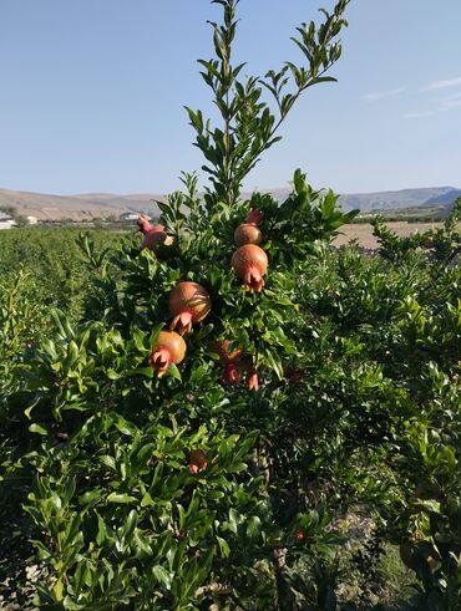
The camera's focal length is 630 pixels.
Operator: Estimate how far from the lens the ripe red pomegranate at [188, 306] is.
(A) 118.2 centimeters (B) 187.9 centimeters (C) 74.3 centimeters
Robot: A
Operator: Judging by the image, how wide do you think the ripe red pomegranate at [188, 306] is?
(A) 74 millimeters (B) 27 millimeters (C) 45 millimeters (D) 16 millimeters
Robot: A
